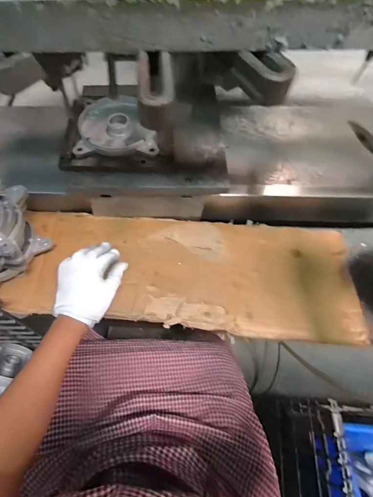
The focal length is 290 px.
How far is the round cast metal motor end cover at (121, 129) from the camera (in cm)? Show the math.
Endpoints: (72, 149), (159, 149)
True span ~ 15.7 cm
Apparent span = 159 - 72 = 87 px
Distance = focal length * true span / apparent span = 290 * 15.7 / 87 = 52.3 cm
